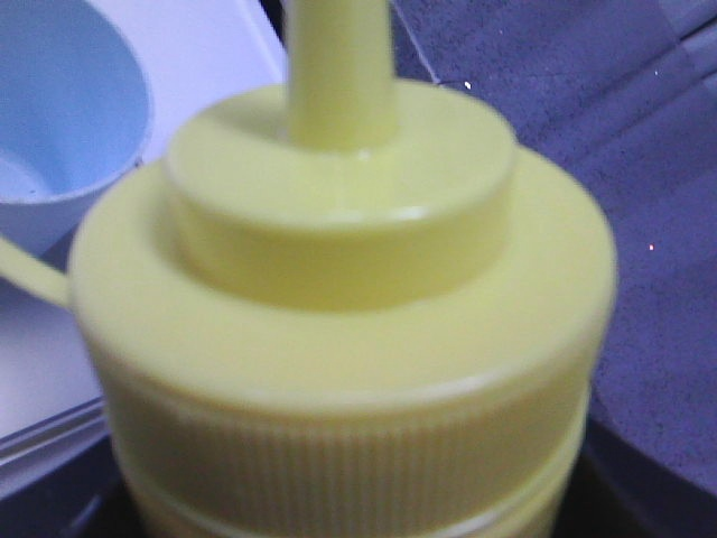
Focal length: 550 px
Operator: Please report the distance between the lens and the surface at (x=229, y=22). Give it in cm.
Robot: 36.6 cm
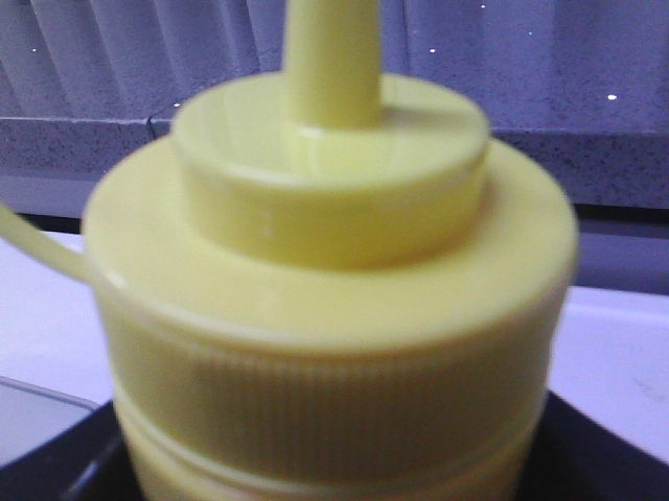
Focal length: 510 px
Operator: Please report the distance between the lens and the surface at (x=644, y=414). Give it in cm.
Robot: 22.2 cm
